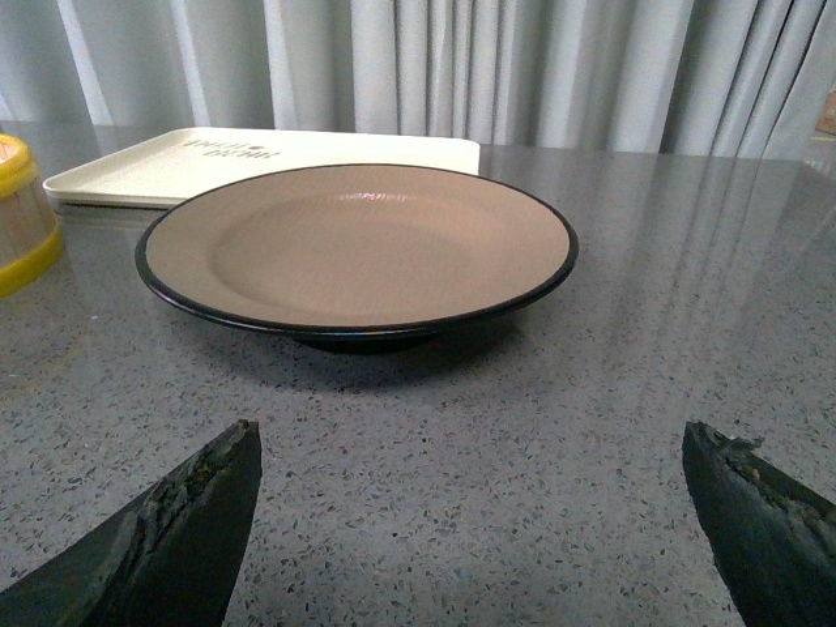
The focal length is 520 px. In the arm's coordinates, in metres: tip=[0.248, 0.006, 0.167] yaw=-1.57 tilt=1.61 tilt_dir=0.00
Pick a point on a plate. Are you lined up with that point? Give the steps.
Plate: pixel (337, 257)
Spot straight below the gripper: below the image
Offset right in the image ≈ -0.058 m
Offset up in the image ≈ 0.216 m
Image right, in the arm's axes = (cos(yaw), sin(yaw)) = (cos(-1.57), sin(-1.57)) = (0.001, -1.000)
Image up, in the arm's axes = (-sin(yaw), cos(yaw)) = (1.000, 0.001)
Move = offset right · image right + offset up · image up = -0.058 · (0.001, -1.000) + 0.216 · (1.000, 0.001) = (0.216, 0.058) m
New position = tip + move = (0.248, 0.006) + (0.216, 0.058) = (0.464, 0.064) m
Length of the move = √(0.216² + 0.058²) = 0.224 m
Lined up (within 0.02 m)? 0.224 ≥ 0.02, so no
